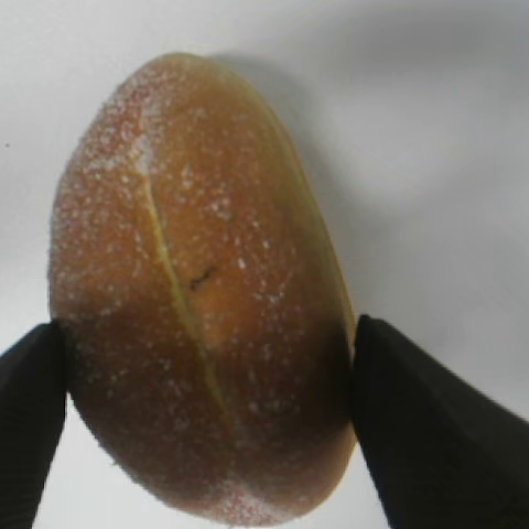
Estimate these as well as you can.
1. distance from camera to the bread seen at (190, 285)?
10.3cm
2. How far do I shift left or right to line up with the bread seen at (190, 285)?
Left by 0.4cm
